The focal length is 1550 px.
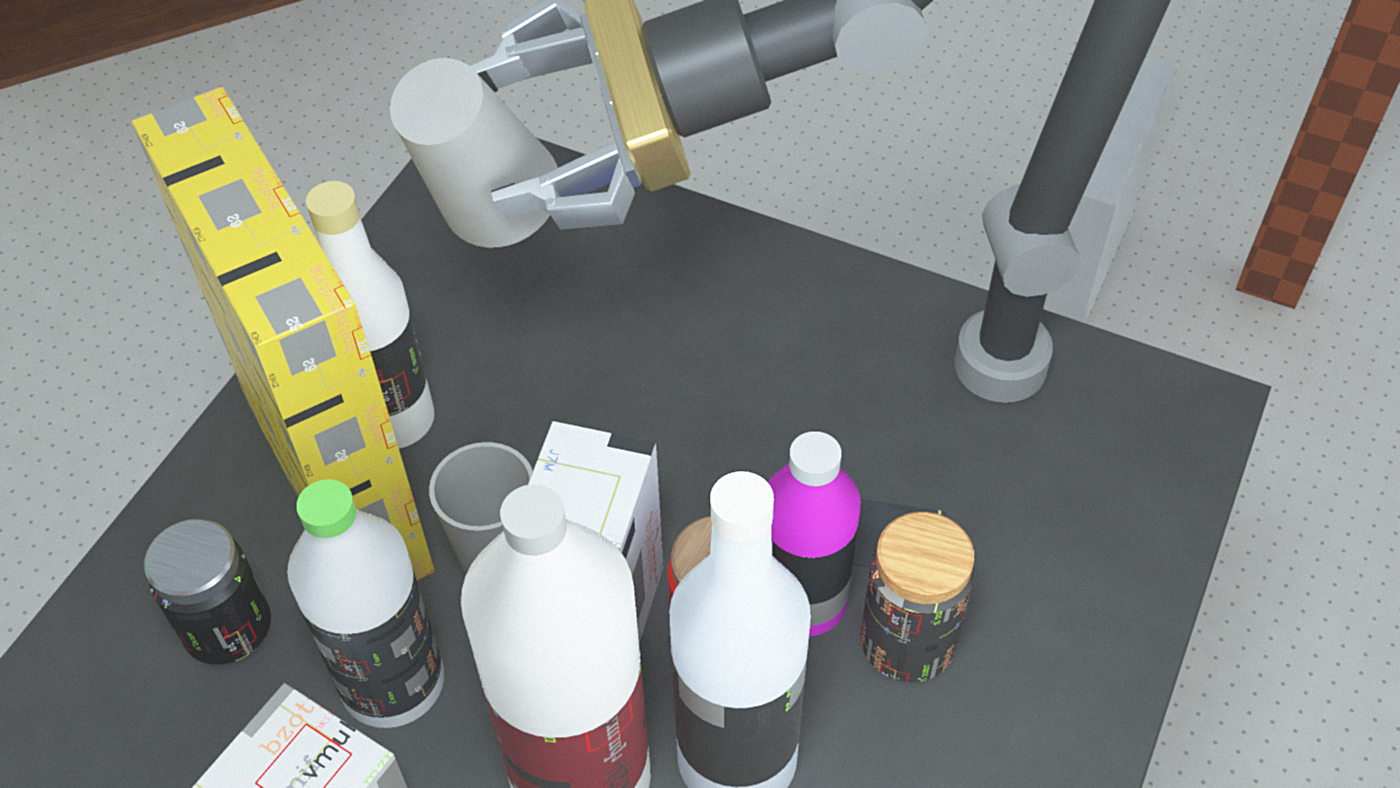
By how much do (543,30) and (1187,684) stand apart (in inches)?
57.50

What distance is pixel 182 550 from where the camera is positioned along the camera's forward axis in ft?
3.182

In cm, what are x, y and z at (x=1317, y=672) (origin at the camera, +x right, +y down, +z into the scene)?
(81.5, 36.8, 204.7)

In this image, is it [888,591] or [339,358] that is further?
[888,591]

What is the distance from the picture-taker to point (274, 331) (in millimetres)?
826

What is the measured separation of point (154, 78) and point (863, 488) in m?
2.082

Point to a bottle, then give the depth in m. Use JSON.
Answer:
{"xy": [558, 649], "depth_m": 0.762}

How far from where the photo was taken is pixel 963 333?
1.146 metres

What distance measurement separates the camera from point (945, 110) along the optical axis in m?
2.692

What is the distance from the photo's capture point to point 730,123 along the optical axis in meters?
2.679

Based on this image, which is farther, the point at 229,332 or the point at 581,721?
the point at 229,332

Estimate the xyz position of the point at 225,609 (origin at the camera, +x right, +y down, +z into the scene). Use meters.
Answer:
(-0.299, 0.136, 0.977)

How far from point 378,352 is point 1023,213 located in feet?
1.439

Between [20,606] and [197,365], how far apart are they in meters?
0.447

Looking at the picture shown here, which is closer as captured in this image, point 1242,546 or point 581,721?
point 581,721

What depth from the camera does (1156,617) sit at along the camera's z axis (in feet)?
3.417

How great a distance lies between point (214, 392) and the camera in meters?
2.345

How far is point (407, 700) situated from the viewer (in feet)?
3.216
